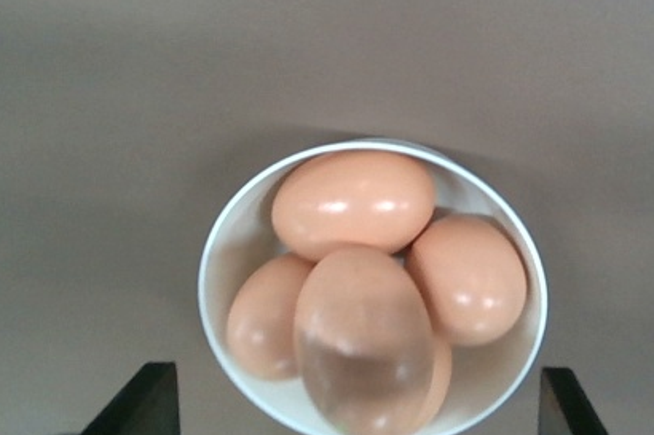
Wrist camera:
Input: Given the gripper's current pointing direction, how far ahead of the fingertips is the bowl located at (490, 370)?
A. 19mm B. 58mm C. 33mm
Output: B
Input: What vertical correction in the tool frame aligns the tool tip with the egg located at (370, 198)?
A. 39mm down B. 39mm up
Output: B
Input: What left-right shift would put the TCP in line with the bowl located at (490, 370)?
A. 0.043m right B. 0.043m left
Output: A
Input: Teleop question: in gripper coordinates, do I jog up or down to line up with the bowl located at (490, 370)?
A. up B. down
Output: B
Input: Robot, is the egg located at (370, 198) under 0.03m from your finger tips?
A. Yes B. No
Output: B
